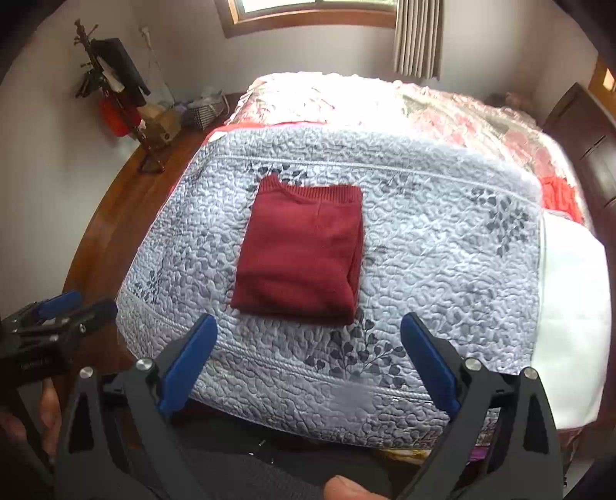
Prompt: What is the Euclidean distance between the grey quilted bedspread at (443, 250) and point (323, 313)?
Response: 29 cm.

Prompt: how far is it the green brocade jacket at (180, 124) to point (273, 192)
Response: Not visible.

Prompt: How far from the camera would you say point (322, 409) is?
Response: 38 cm.

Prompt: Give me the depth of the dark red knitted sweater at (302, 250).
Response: 45 cm.

